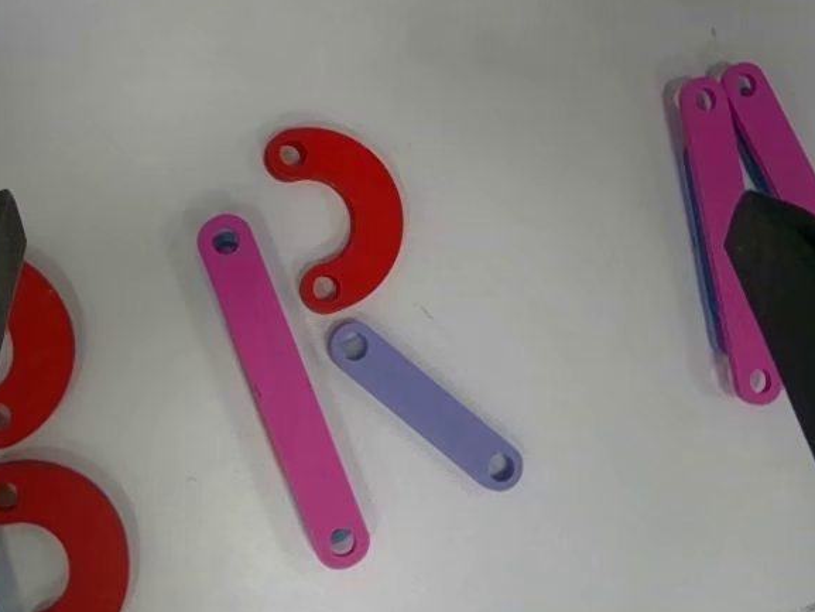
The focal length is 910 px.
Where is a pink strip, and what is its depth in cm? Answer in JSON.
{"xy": [267, 354], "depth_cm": 32.0}
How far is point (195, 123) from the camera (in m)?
0.335
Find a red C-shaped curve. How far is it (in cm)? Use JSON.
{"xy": [311, 156], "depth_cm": 33.7}
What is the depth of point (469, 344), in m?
0.344
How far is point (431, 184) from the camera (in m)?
0.348
